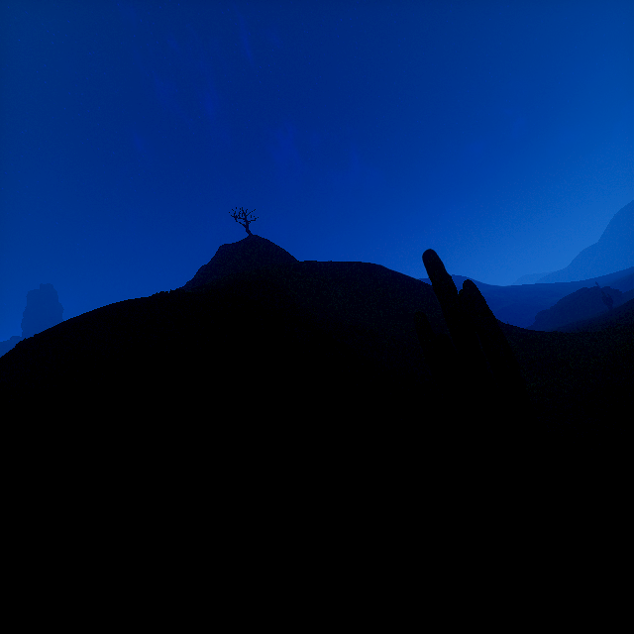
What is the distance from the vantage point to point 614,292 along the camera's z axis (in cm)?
6200

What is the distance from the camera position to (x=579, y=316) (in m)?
60.5

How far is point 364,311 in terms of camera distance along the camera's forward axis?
915 inches

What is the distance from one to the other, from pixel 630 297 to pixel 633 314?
52.7 meters

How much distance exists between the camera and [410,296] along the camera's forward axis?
24.7 m

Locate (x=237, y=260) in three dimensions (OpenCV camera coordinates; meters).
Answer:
(-7.82, -5.59, 31.09)

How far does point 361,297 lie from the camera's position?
24.4 metres

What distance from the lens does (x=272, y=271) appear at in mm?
20641

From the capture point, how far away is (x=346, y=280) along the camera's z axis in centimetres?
2525

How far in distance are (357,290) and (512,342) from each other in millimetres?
10943

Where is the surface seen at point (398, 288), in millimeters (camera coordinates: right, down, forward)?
(6502, -2246, 25219)

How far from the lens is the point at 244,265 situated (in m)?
28.7

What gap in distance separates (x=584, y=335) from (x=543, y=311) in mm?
61508

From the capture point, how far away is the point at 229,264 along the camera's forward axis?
101 ft

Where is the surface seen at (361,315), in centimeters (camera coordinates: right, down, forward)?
(307, -10, 2211)
